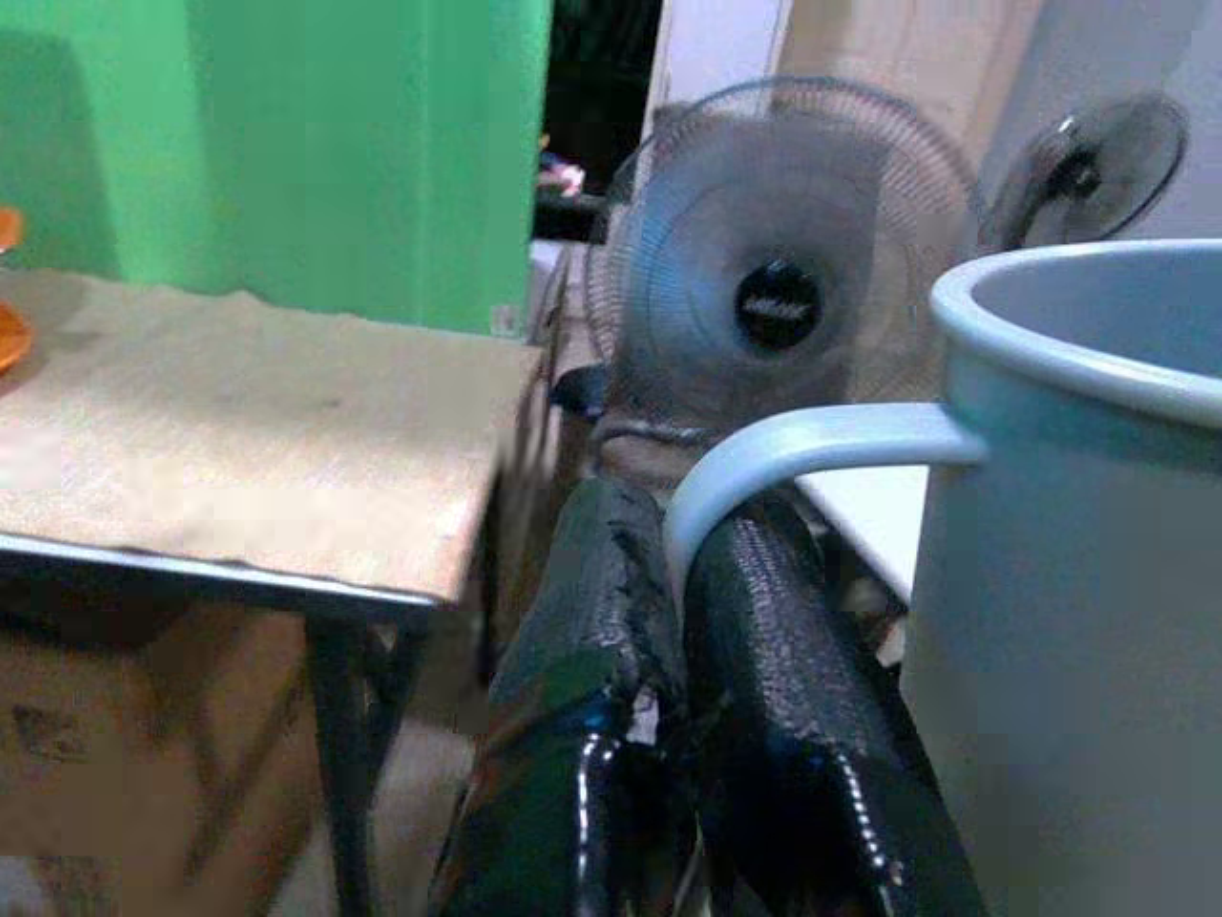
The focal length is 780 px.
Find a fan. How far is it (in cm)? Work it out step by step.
Position in the image: (783, 228)
Edges: (586, 271), (962, 246)
Size in pixels = sqrt((962 - 586)^2 + (271 - 246)^2) = 377 px
Actual size ≈ 38.6 cm
Depth = focal length * actual size / size in pixels = 780 * 38.6 / 377 = 79.9 cm
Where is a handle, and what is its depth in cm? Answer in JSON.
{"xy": [783, 447], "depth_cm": 8.0}
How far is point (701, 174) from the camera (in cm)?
77.8
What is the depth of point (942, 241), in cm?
76.5
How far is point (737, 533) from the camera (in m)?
0.076
